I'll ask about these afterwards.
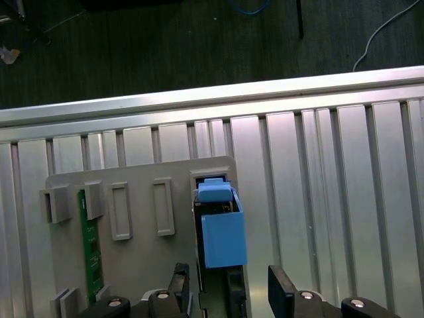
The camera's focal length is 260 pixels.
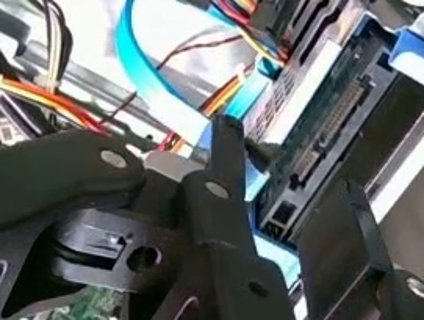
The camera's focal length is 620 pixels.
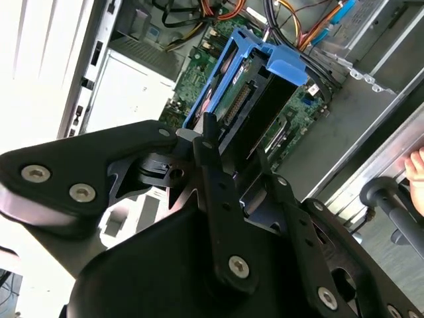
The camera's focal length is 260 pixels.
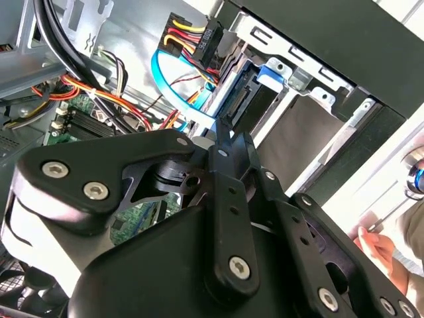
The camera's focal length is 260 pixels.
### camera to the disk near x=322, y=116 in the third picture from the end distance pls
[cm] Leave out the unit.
18.6

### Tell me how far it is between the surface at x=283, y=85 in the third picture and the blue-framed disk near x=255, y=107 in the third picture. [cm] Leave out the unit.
1.7

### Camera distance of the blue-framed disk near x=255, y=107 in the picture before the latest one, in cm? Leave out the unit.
13.3

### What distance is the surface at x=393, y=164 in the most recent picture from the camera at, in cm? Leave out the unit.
37.3

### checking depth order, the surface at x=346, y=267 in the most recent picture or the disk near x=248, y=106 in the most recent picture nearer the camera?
surface at x=346, y=267 in the most recent picture

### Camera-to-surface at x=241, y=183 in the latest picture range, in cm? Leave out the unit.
10.0

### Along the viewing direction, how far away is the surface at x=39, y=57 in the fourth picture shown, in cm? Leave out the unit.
23.6

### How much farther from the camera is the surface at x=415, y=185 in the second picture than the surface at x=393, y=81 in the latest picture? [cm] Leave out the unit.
16.6

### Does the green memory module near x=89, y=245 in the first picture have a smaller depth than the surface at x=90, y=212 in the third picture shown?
no

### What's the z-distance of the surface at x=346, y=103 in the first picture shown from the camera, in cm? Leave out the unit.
29.0

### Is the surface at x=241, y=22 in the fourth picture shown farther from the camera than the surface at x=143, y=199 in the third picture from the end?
yes

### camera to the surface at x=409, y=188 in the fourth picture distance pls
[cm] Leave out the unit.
37.3

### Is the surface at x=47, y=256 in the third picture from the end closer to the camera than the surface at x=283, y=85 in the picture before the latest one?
yes

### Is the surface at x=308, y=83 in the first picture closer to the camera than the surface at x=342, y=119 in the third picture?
yes

